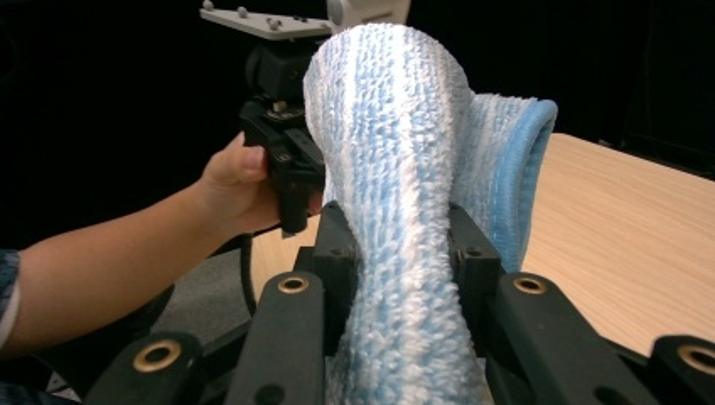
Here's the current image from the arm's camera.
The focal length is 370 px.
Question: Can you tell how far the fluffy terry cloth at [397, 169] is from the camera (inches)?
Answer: 3.4

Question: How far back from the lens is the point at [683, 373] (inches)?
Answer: 2.1

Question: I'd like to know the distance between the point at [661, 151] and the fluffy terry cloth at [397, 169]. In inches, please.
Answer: 75.6

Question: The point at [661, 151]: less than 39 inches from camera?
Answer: no

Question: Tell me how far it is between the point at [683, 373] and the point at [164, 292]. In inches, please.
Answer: 18.6

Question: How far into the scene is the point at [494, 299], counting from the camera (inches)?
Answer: 2.9

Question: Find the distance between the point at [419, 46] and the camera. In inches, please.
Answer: 4.2

